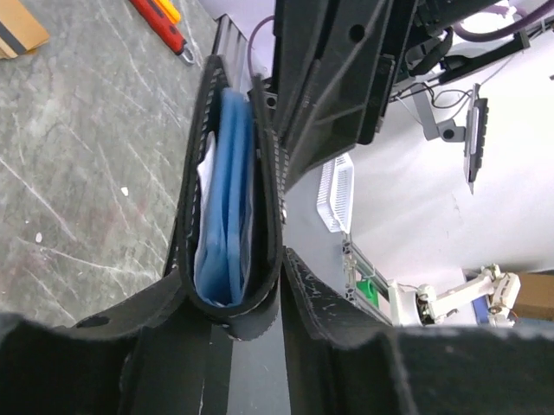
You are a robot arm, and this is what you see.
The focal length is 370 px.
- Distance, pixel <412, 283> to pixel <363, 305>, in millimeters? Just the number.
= 1824
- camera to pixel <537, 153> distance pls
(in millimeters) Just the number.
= 1333
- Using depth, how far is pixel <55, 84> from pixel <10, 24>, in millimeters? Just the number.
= 58
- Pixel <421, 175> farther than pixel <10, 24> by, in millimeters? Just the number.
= 1138
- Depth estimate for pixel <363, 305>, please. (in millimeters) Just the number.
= 891
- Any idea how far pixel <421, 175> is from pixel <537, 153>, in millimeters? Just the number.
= 384
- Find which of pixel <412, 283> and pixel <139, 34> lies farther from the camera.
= pixel <412, 283>
